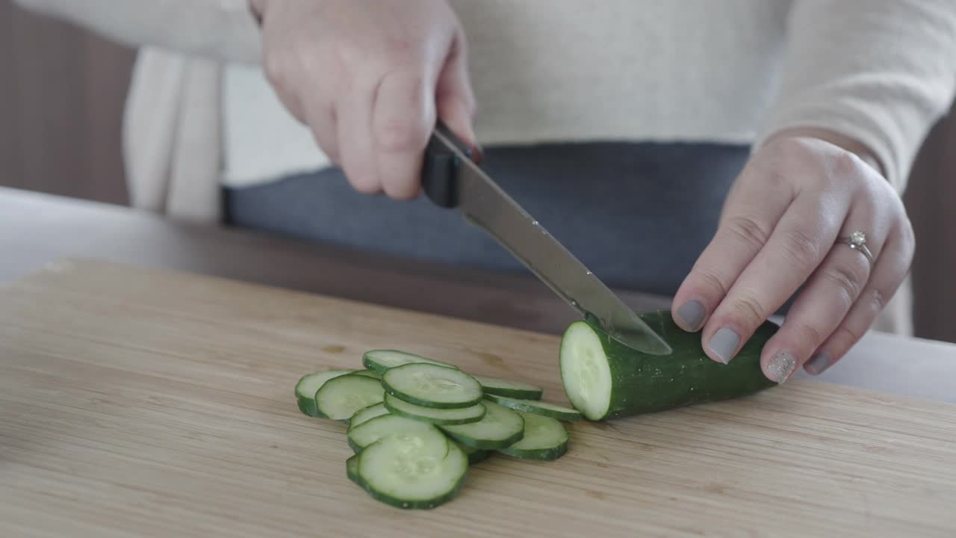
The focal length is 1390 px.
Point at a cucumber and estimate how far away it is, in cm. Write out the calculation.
Position in the image: (653, 375)
Edges: (562, 371), (775, 383)
Size in the image = √((775 - 562)² + (383 - 371)²) = 213 px
True size ≈ 10.1 cm
Depth = focal length × true size / size in the image = 1390 × 10.1 / 213 = 65.9 cm
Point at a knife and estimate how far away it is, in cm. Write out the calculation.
Position in the image: (526, 240)
Edges: (426, 149), (668, 353)
Size in the image = √((668 - 426)² + (353 - 149)²) = 317 px
True size ≈ 15.4 cm
Depth = focal length × true size / size in the image = 1390 × 15.4 / 317 = 67.5 cm
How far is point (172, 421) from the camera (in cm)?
63.4
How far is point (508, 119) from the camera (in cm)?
88.5
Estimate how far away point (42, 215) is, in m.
0.888
